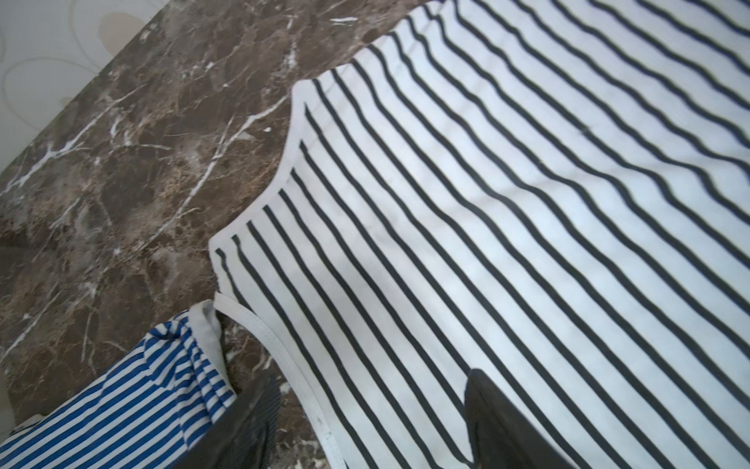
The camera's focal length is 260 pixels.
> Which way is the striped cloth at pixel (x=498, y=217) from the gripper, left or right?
Right.
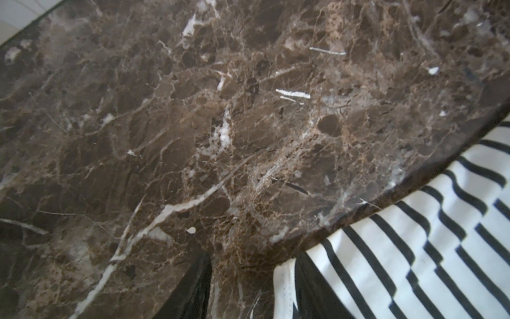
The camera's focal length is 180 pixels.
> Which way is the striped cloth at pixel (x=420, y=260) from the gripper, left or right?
Right.
